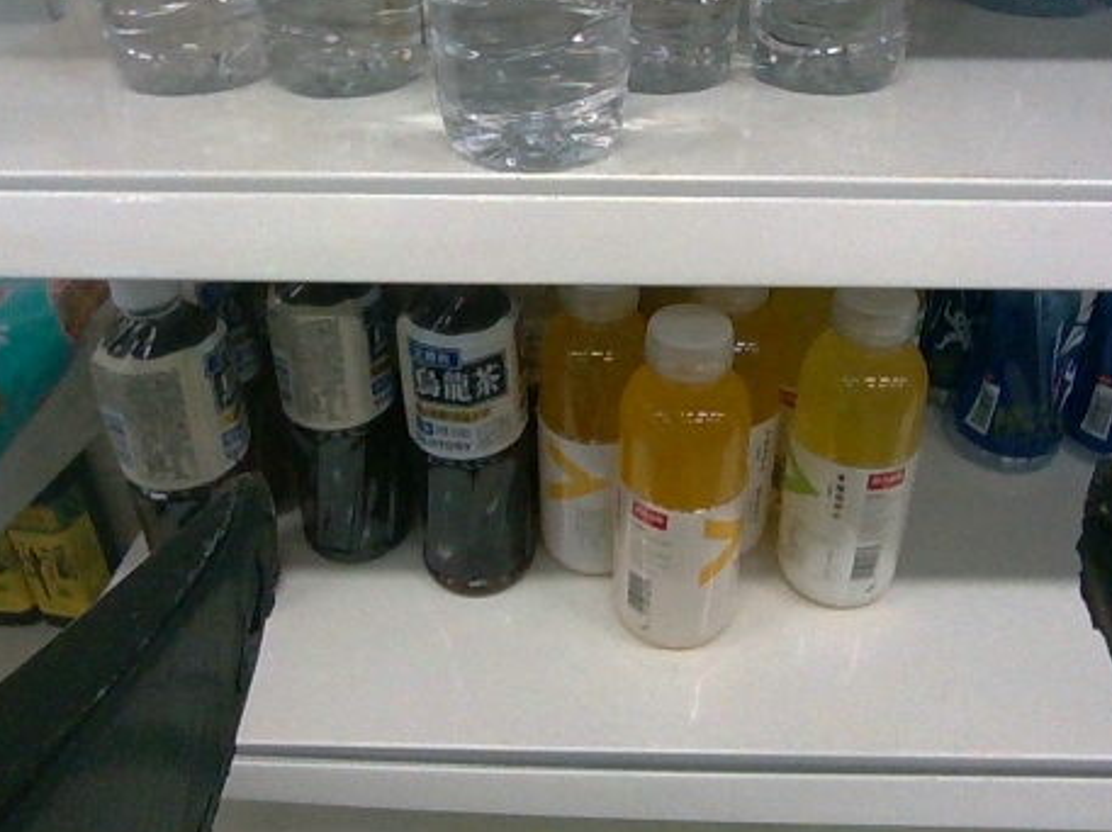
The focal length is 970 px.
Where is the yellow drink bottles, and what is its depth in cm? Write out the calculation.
Position in the image: (682, 480)
Edges: (620, 471), (748, 482)
Apparent size = √((748 - 620)² + (482 - 471)²) = 128 px
Actual size ≈ 6.2 cm
Distance = focal length · actual size / apparent size = 970 · 6.2 / 128 = 47.0 cm
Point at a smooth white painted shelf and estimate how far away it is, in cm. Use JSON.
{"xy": [587, 200], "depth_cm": 30.8}
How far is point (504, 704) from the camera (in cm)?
48.6
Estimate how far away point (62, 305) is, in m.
0.639
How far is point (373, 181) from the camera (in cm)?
31.7
